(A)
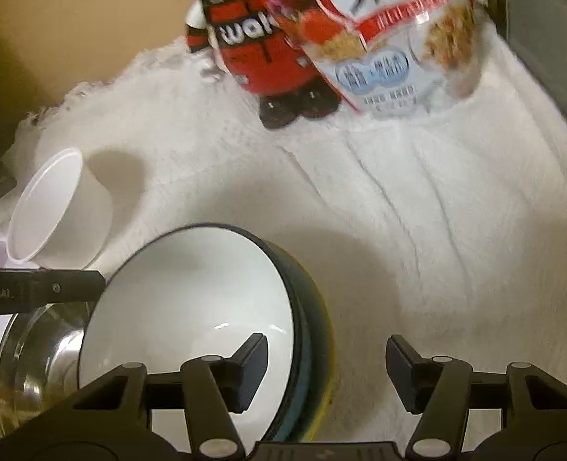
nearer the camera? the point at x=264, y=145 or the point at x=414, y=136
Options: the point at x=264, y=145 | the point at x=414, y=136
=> the point at x=414, y=136
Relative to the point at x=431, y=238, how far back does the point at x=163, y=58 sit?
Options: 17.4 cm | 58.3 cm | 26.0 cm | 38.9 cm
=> 17.4 cm
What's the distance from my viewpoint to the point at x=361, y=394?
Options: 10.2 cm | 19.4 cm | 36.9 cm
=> 19.4 cm
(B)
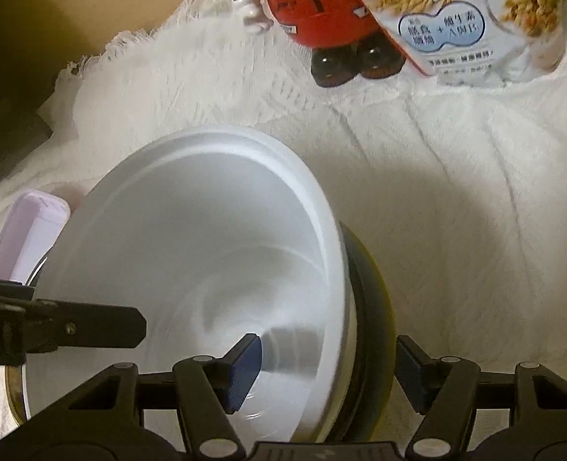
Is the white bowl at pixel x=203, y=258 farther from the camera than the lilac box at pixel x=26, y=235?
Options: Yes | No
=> No
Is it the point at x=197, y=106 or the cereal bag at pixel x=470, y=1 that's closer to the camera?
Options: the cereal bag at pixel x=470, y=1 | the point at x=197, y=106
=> the cereal bag at pixel x=470, y=1
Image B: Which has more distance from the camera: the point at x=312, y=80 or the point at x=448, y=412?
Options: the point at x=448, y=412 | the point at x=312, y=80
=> the point at x=312, y=80
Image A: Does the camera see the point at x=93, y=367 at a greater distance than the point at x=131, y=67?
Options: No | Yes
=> No
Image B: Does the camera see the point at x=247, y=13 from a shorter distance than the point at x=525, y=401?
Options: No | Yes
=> No
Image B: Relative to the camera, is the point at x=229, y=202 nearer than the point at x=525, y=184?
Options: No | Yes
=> Yes
